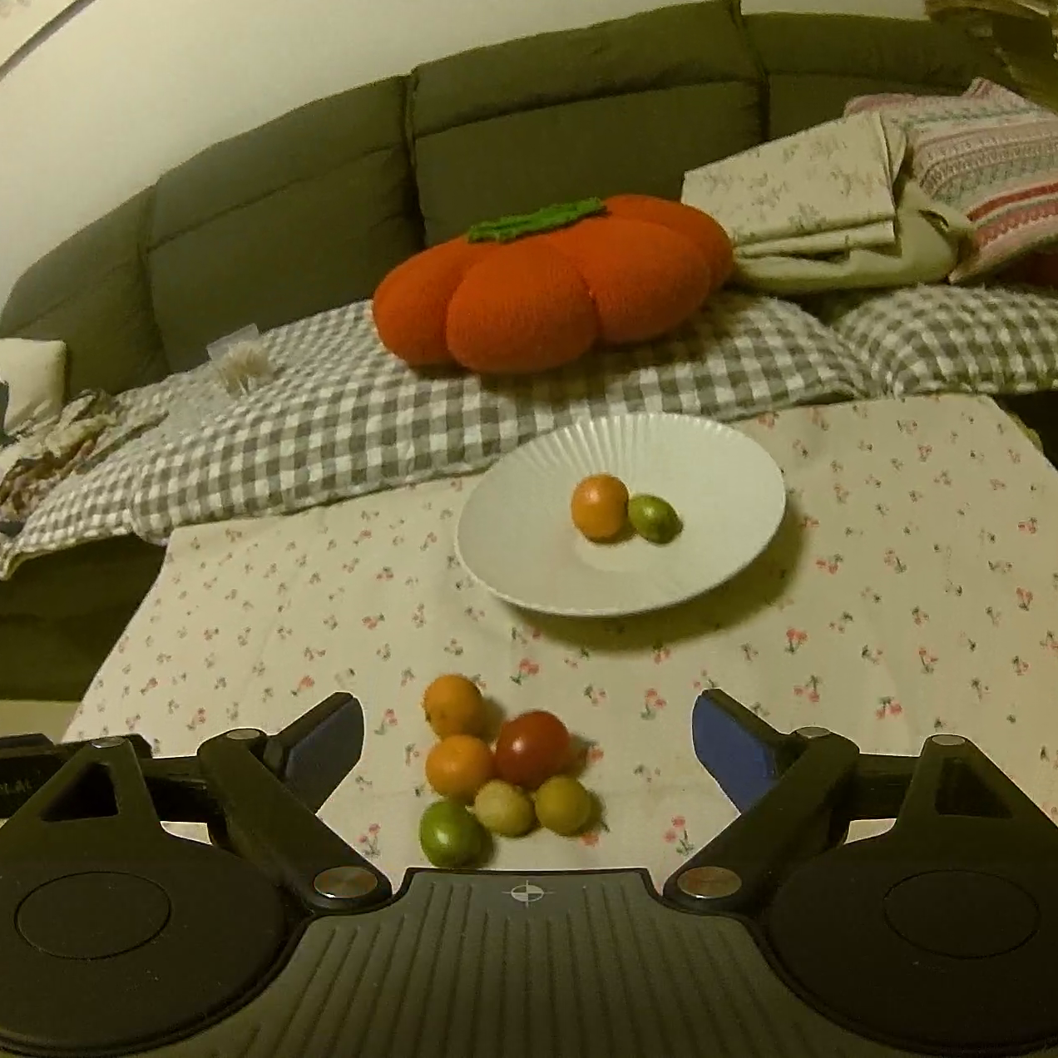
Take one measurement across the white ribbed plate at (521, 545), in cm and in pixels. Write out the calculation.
Physical size ≈ 20.8 cm
Opposite edges: (456, 546), (784, 484)
Size in the image = √((784 - 456)² + (546 - 484)²) = 334 px
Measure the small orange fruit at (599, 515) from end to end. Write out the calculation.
Physical size ≈ 4.3 cm
Opposite edges: (599, 474), (599, 541)
Size in the image = 541 - 474 = 67 px
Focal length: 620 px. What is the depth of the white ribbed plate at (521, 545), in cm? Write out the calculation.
Distance = focal length × physical size / size in the image = 620 × 20.8 / 334 = 38.6 cm
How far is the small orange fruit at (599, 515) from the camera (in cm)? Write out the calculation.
Distance = focal length × physical size / size in the image = 620 × 4.3 / 67 = 39.8 cm
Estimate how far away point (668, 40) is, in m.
0.71
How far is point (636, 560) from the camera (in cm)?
39.0
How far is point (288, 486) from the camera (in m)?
0.54
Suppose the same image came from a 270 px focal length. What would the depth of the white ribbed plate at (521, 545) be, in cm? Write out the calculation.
Distance = focal length × physical size / size in the image = 270 × 20.8 / 334 = 16.8 cm
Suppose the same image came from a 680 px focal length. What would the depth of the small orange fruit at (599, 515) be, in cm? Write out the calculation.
Distance = focal length × physical size / size in the image = 680 × 4.3 / 67 = 43.6 cm
